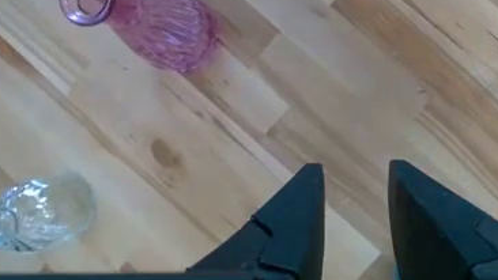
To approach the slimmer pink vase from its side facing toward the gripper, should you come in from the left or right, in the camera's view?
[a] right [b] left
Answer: a
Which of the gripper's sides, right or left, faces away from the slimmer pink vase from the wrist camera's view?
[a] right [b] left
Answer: a
